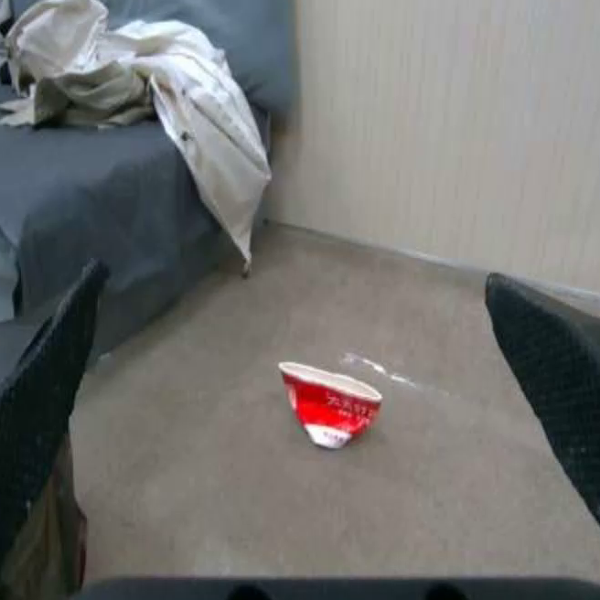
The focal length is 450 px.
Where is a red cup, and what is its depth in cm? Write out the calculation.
Position in the image: (334, 405)
Opposite edges: (289, 399), (372, 420)
Size in pixels = √((372 - 289)² + (420 - 399)²) = 86 px
Real size ≈ 13.0 cm
Distance = focal length × real size / size in pixels = 450 × 13.0 / 86 = 68.0 cm
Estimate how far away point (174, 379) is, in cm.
82.7
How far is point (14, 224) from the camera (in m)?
0.64
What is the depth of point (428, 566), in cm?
54.7
